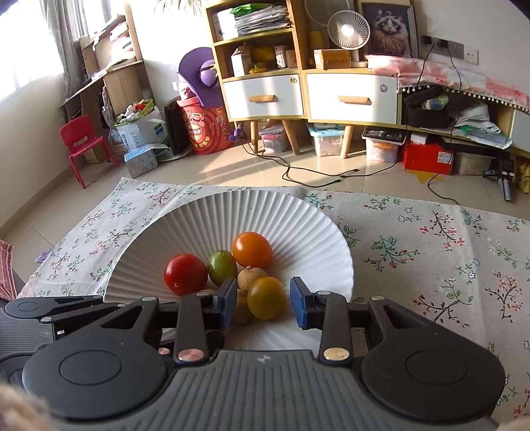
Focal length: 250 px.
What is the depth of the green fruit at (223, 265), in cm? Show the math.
Physical size ≈ 2.5 cm
Endpoints: (208, 273), (235, 260)
Apparent size = √((235 − 208)² + (273 − 260)²) = 30 px
Distance = focal length × physical size ÷ apparent size = 250 × 2.5 ÷ 30 = 20.8 cm
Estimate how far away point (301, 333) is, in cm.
14.3
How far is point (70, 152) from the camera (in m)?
1.39
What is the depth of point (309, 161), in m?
1.05
